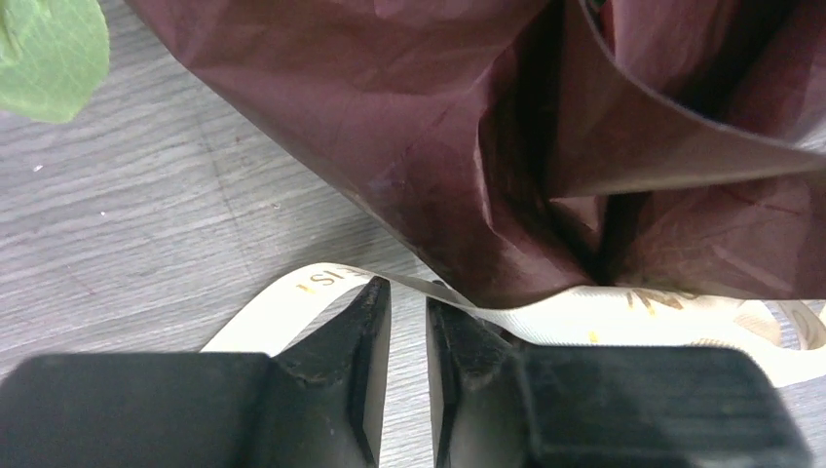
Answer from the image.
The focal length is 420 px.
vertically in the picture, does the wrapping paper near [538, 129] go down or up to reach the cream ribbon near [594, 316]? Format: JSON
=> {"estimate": "down"}
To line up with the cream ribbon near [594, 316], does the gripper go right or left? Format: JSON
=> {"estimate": "right"}
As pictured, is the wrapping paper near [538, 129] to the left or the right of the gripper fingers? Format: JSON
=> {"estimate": "right"}
